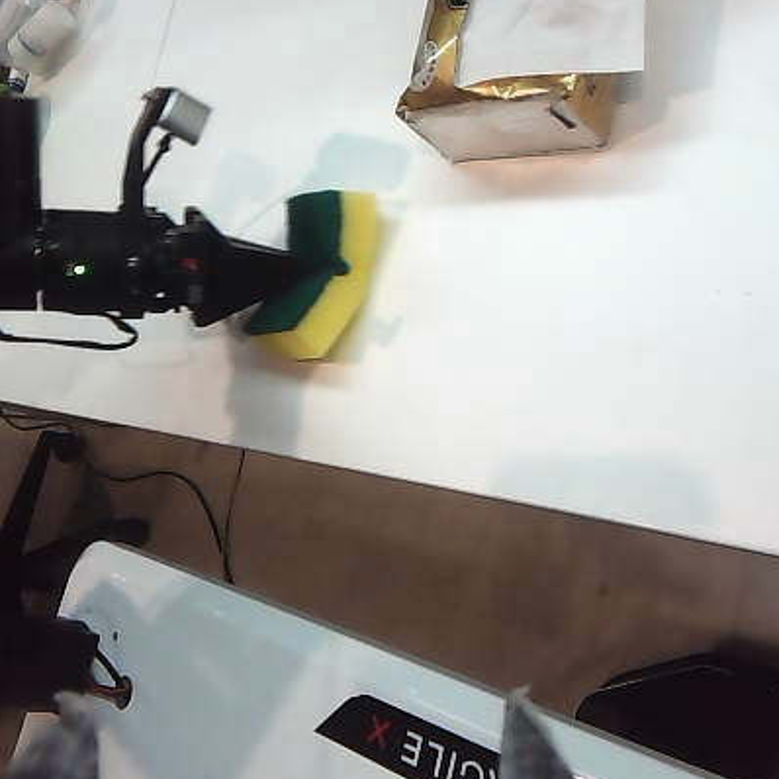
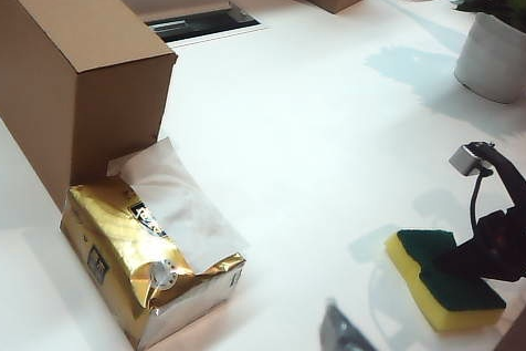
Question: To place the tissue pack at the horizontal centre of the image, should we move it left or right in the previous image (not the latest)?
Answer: left

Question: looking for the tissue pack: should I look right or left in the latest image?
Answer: left

